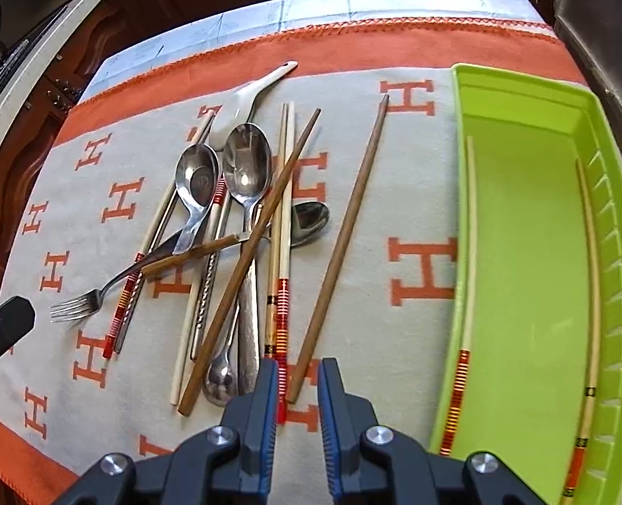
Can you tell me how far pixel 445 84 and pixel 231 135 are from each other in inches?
7.26

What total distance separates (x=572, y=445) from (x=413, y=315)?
13.5 cm

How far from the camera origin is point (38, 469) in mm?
209

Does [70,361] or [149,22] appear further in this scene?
[149,22]

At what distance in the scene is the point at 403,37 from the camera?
292 mm

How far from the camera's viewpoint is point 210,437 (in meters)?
0.07

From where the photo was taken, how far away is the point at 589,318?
0.534 ft

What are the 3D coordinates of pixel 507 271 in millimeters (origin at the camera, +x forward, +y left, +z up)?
(189, -121, -10)

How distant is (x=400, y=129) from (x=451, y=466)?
0.23m

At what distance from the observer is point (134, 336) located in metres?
0.24

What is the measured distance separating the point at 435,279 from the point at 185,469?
6.93 inches

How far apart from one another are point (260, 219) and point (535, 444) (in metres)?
0.23

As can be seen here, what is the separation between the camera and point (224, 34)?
375 millimetres

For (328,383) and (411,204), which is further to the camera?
(411,204)

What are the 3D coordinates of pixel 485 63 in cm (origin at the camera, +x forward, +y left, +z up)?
(25.9, -16.3, 17.9)

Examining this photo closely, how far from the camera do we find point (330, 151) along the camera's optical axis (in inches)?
10.01

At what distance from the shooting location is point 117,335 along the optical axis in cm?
23.6

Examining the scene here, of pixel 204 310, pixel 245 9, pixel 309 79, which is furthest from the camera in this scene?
pixel 245 9

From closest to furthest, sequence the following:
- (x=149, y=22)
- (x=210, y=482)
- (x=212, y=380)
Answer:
(x=210, y=482)
(x=212, y=380)
(x=149, y=22)

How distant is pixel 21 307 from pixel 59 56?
63.7 cm

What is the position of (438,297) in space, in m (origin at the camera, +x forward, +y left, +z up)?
(0.197, -0.076, -0.026)

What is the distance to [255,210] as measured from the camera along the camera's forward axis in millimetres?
245

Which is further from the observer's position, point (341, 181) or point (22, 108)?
point (22, 108)
